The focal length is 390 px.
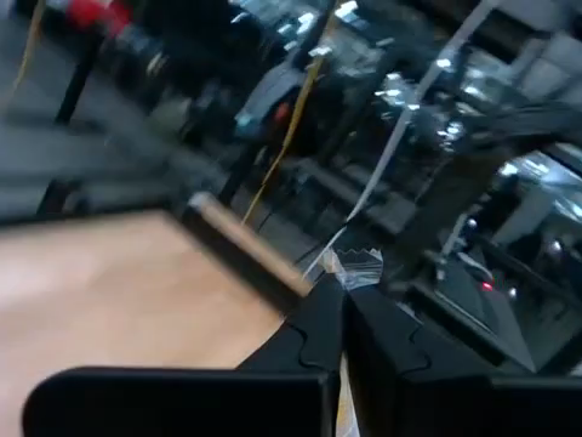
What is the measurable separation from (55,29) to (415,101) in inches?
176.57

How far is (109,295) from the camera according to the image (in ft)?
1.568

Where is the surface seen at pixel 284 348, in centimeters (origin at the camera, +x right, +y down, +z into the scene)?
(-0.1, 2.1, 6.4)

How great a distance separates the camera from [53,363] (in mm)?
366

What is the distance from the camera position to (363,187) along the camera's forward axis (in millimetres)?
1122

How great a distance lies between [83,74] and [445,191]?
9.893 ft

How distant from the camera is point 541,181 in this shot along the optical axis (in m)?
3.205

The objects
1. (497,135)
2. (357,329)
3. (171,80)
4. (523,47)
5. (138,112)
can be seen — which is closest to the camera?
(357,329)

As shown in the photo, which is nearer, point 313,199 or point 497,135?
point 497,135

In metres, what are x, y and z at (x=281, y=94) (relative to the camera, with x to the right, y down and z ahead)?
(-0.071, -1.000, 3.169)

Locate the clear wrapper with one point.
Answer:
[353,264]

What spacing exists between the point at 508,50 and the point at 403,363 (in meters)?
3.536

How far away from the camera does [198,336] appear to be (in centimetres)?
50.3

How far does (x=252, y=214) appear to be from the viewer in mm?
3028

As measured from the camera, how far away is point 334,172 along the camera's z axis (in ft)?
3.781

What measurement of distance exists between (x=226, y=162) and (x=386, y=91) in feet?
8.976

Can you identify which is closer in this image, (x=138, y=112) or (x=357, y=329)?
(x=357, y=329)

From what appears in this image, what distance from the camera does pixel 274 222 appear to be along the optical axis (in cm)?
309.2
